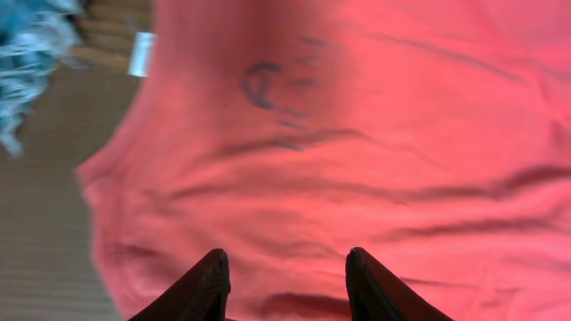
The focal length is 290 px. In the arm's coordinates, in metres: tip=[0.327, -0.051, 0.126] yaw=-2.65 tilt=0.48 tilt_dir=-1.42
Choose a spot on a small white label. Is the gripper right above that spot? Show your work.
Small white label: at (141, 53)
Where the gripper would land: (256, 201)
Offset right in the picture: about -0.087 m
Offset up in the picture: about 0.111 m
Picture right, in the arm's axes = (cos(yaw), sin(yaw)) = (cos(-2.65), sin(-2.65)) = (-0.882, -0.472)
Picture up, in the arm's axes = (-sin(yaw), cos(yaw)) = (0.472, -0.882)
Move = offset right * picture right + offset up * picture up = -0.087 * (-0.882, -0.472) + 0.111 * (0.472, -0.882) = (0.129, -0.057) m
New position = tip + move = (0.327, -0.051) + (0.129, -0.057) = (0.456, -0.108) m
Length of the move = sqrt(0.129^2 + (-0.057)^2) = 0.141 m
Lined up (within 0.02 m)? 0.141 >= 0.02, so no
